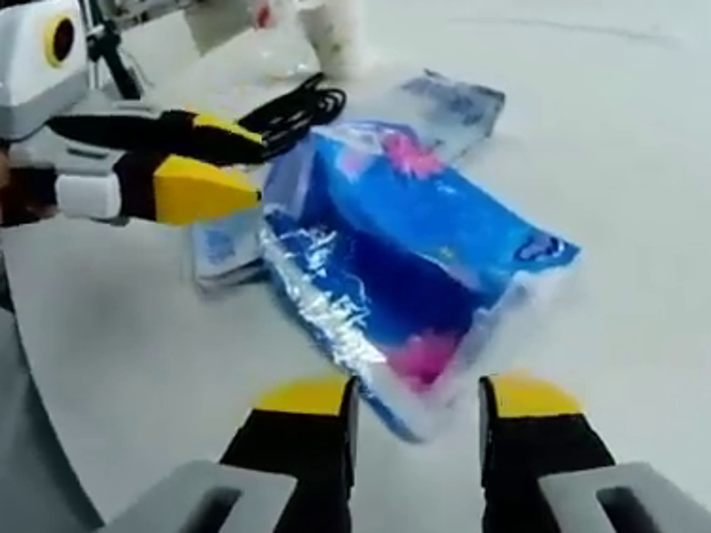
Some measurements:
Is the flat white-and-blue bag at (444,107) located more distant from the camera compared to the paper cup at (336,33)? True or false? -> False
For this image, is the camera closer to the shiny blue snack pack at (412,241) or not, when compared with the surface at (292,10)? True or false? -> True
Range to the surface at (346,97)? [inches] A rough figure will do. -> 12 inches
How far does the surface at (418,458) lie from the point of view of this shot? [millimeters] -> 137 millimeters
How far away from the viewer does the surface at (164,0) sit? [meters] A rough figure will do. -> 3.83 meters
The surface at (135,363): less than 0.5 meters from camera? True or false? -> True
